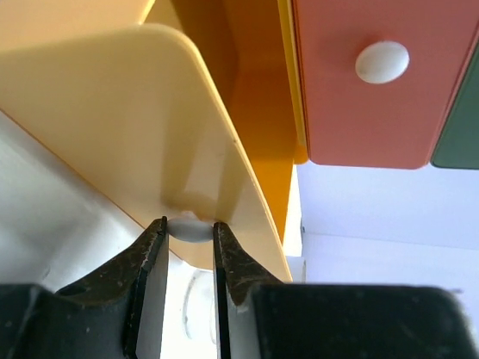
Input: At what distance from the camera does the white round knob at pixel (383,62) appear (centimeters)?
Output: 14.7 cm
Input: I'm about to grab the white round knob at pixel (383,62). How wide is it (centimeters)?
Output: 2.1 cm
